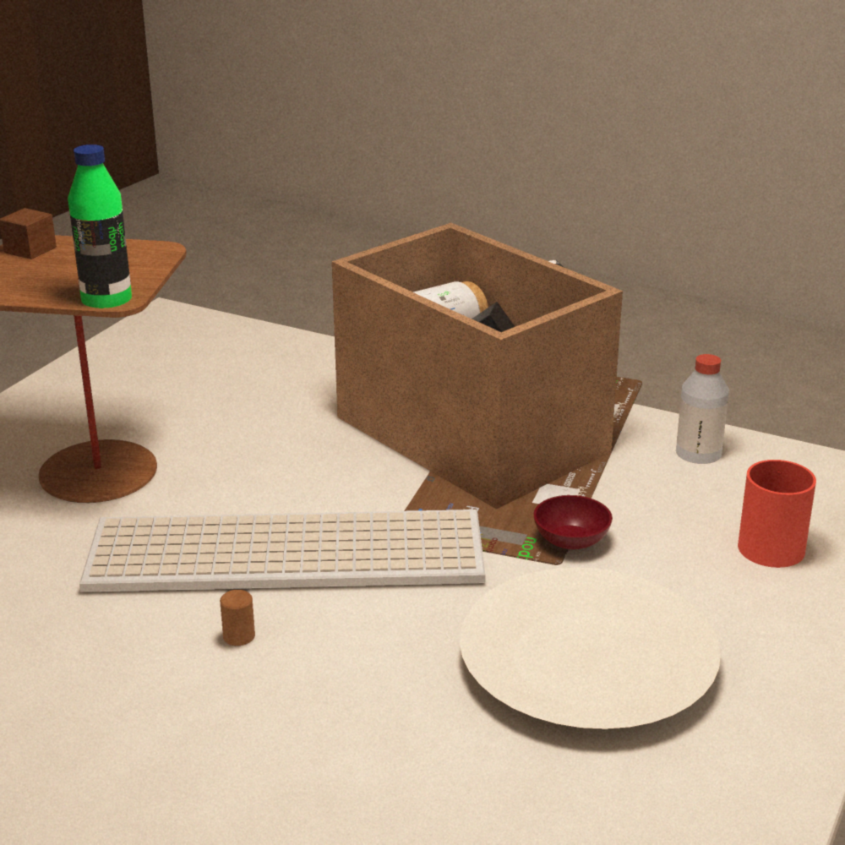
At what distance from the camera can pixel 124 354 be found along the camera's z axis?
2.023 meters

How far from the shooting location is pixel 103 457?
175.1 cm

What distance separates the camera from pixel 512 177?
4.394 meters

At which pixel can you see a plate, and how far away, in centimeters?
(590, 647), 142.4 centimeters

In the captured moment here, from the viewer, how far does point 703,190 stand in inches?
159.98

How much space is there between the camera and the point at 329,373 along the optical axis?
1.967 m

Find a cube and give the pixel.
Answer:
[28,233]

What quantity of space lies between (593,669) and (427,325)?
18.22 inches

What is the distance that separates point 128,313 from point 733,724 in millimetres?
751

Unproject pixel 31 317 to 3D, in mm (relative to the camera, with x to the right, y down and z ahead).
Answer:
(-1136, -306, 4103)

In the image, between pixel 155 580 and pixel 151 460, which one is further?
pixel 151 460

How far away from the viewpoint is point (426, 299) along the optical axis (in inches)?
64.70

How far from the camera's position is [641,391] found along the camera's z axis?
3684 mm

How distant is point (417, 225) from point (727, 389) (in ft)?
9.968

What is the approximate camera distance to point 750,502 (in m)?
1.537

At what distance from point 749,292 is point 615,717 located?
9.784 feet

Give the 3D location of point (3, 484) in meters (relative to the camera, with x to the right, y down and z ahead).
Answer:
(-0.508, 0.075, 1.711)

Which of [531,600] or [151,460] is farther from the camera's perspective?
[151,460]

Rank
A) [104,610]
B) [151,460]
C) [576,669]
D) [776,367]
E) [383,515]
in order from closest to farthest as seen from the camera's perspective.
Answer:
[576,669], [104,610], [383,515], [151,460], [776,367]
